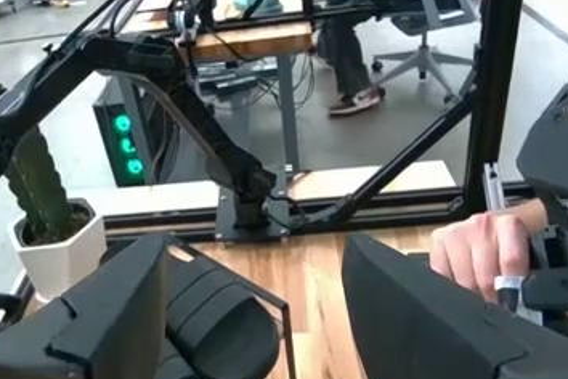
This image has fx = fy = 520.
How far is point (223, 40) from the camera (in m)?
1.822
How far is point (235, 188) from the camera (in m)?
0.848
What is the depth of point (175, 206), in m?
0.997
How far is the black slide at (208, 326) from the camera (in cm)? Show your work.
Real size: about 9.1 cm
Opposite edges: (179, 351), (249, 292)
Apparent size = sqrt((249 - 179)^2 + (351 - 292)^2) = 92 px
Depth = focal length * real size / apparent size = 520 * 9.1 / 92 = 51.4 cm
